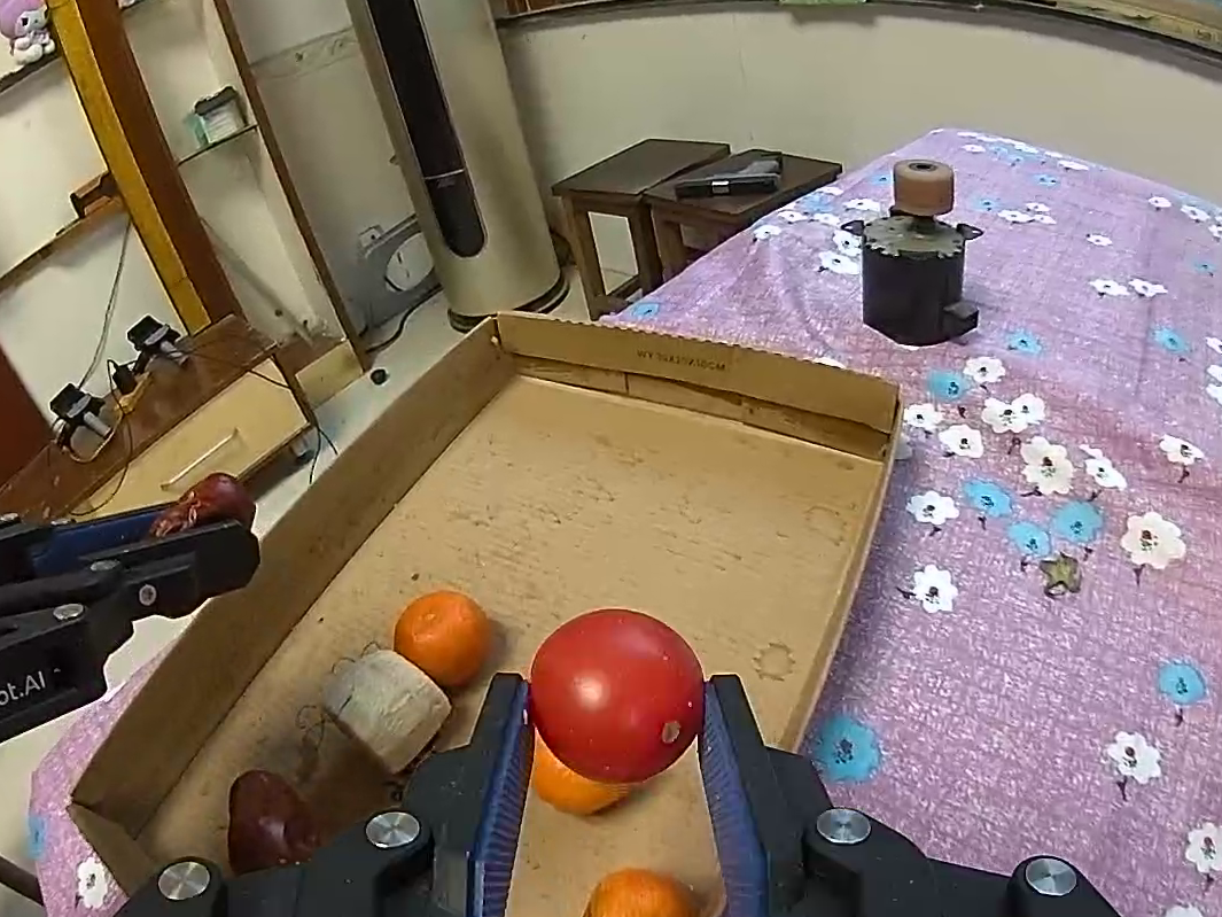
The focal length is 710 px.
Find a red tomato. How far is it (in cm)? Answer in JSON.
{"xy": [619, 693], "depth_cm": 10.8}
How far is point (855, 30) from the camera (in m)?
1.092
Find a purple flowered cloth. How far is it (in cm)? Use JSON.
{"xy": [1110, 435], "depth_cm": 26.2}
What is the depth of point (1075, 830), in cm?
16.5
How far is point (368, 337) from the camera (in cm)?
205.8
